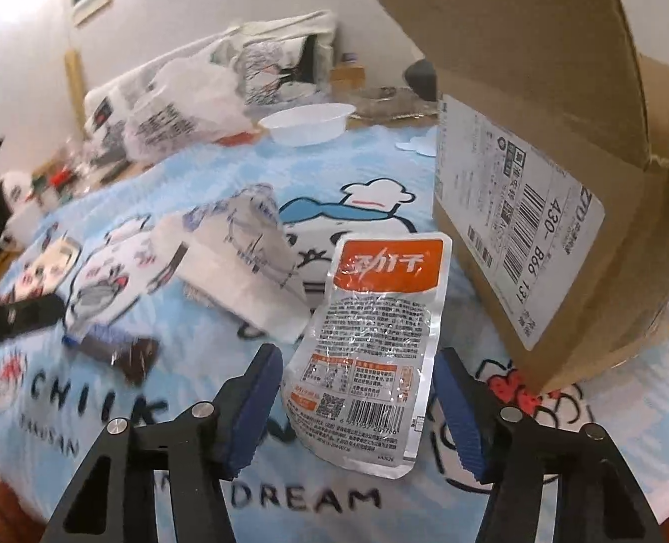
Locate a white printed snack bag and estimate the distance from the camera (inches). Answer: column 240, row 259, 6.0 in
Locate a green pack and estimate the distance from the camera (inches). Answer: This image doesn't seem to have a green pack in it.
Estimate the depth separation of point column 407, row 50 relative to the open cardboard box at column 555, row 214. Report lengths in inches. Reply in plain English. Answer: By about 50.1 in.
